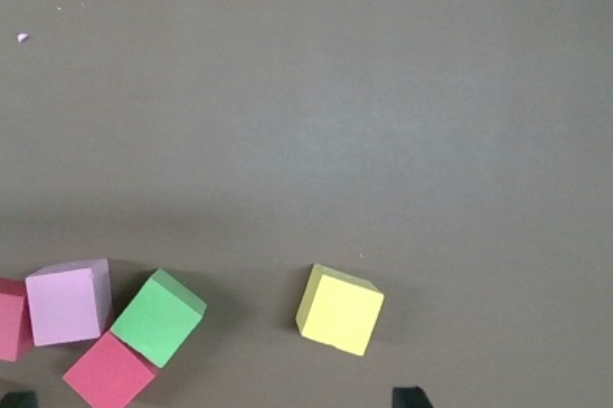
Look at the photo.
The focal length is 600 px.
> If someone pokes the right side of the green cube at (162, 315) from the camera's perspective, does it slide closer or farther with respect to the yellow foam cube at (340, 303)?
farther
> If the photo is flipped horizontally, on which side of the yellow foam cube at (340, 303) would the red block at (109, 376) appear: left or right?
right
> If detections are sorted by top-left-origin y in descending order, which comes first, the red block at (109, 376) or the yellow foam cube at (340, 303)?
the red block
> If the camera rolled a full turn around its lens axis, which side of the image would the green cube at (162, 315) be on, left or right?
left
